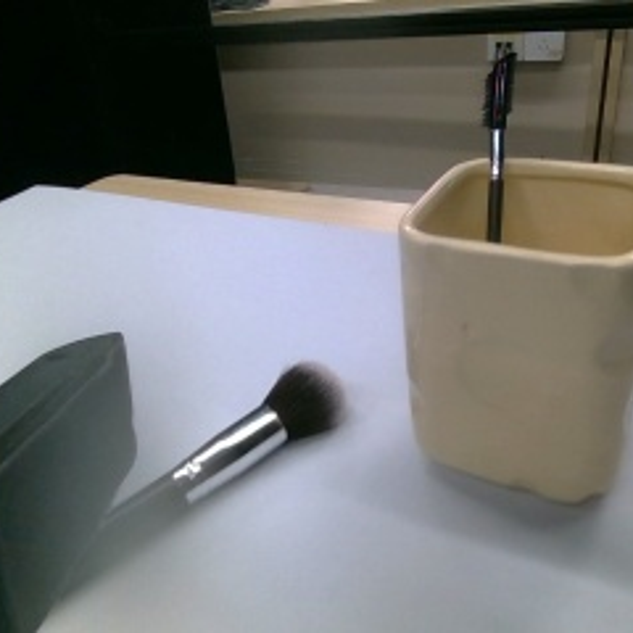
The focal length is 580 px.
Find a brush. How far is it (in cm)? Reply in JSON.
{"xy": [499, 80], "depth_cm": 23.1}
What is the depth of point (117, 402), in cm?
7.8
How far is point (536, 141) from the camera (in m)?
1.43
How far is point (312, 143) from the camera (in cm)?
171.9
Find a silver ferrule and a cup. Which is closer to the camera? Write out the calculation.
Silver ferrule: at (236, 449), depth ≈ 24.8 cm
Cup: at (526, 307), depth ≈ 17.5 cm
Comparison: 17.5 < 24.8
Closer to the camera: cup
